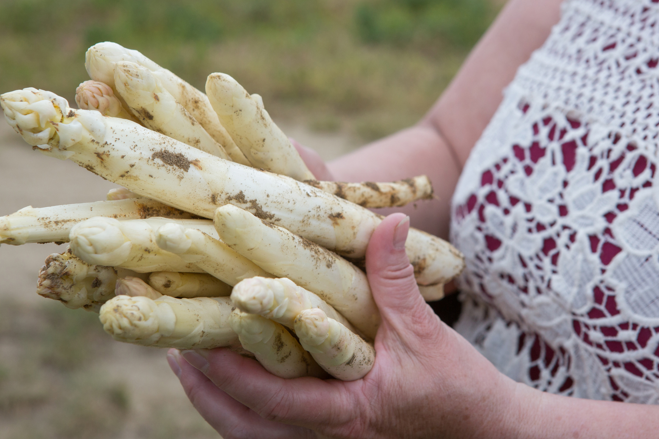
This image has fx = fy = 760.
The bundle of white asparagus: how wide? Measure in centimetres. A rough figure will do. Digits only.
13

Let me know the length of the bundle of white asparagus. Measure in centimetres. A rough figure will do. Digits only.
23

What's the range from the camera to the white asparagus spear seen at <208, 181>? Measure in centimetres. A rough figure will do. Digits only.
37

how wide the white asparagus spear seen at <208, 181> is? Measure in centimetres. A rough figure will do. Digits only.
3

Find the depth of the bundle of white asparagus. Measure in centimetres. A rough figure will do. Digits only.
38

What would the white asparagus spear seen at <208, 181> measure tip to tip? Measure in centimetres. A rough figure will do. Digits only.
24

